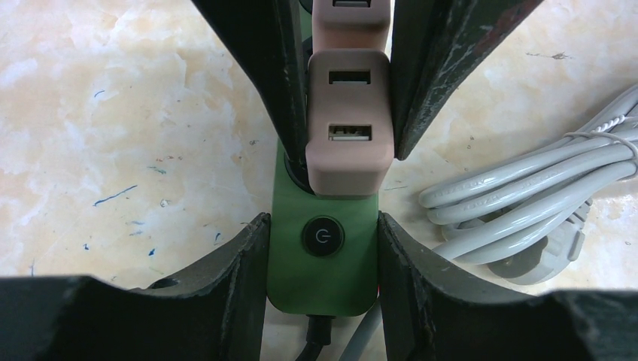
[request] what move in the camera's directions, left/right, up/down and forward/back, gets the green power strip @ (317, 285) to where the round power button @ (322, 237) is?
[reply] 0.002 m to the right / 0.018 m up / 0.002 m forward
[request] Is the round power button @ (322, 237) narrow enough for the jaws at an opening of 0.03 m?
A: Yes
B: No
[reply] A
